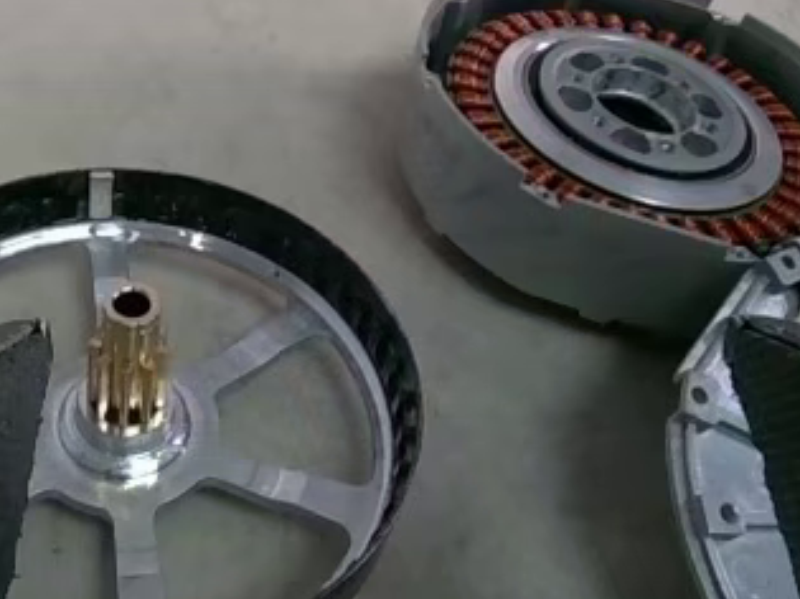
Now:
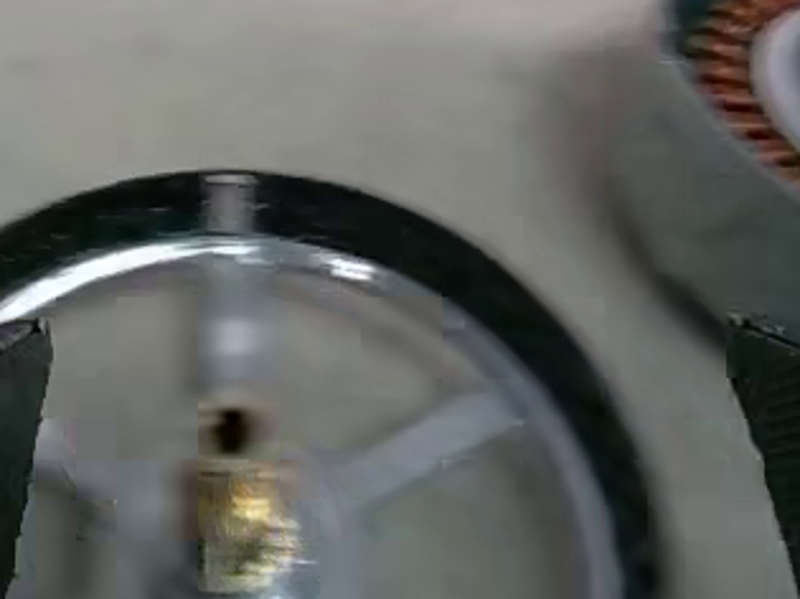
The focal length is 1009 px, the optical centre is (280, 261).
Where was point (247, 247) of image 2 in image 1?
[121, 229]
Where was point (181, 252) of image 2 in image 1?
[71, 235]
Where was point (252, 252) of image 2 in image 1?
[125, 232]
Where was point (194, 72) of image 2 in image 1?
[70, 93]
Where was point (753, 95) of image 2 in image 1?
[491, 98]
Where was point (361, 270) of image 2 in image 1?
[208, 242]
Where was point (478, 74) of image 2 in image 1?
[296, 91]
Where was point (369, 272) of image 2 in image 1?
[213, 243]
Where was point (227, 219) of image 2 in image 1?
[104, 208]
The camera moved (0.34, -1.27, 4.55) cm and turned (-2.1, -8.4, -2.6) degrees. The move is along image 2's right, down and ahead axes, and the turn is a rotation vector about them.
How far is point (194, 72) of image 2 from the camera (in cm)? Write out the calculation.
Match in image 1: (70, 93)
Lens distortion: small
Corrected for the turn = (70, 93) rotated by (2.1, 8.4, 2.6) degrees = (228, 52)
Shift in x = 228 - 194 = 34 px
Pixels from centre = 228 - 280 = -52 px
Depth = (focal length · move right - pixels from centre · move ahead) / shift = (1009 · 0.34 - (-52) · 4.55) / 34 = (343.06 - (-236.6)) / 34 = 579.66 / 34 = 17.0 cm
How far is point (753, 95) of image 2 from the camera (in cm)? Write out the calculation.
Match in image 1: (491, 98)
Lens distortion: small
Corrected for the turn = (491, 98) rotated by (2.1, 8.4, 2.6) degrees = (662, 65)
Shift in x = 662 - 753 = -91 px
Pixels from centre = 662 - 280 = 382 px
Depth = (focal length · move right - pixels from centre · move ahead) / shift = (1009 · 0.34 - 382 · 4.55) / (-91) = (343.06 - 1738.1) / (-91) = -1395.04 / (-91) = 15.3 cm
